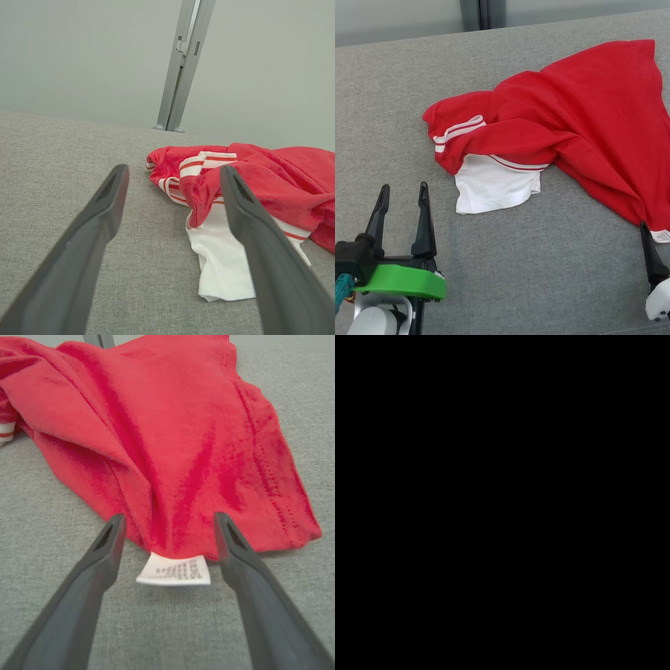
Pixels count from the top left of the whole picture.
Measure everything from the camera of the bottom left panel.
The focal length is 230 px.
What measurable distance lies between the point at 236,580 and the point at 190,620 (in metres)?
0.043

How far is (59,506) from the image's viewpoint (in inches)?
5.85

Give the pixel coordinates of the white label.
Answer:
[174,569]

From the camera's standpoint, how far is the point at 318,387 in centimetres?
21.8

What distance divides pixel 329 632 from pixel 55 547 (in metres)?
0.144

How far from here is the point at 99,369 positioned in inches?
7.13

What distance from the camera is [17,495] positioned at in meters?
0.156

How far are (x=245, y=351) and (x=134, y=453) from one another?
0.792 ft

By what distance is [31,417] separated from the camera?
14.8cm

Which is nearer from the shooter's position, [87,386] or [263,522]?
[263,522]

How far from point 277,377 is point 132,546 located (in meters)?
0.228

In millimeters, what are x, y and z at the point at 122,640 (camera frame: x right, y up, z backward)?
(-21, -64, -105)

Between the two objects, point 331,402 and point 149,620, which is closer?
point 149,620

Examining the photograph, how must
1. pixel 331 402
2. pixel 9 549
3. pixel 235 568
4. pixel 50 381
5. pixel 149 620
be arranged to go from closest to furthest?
pixel 235 568
pixel 149 620
pixel 9 549
pixel 50 381
pixel 331 402

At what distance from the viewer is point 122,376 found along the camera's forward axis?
180 millimetres

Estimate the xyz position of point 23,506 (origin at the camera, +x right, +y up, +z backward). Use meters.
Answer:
(-0.096, -0.002, -0.151)

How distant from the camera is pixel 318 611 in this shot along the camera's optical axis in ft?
0.351

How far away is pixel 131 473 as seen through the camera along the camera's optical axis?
0.135 meters
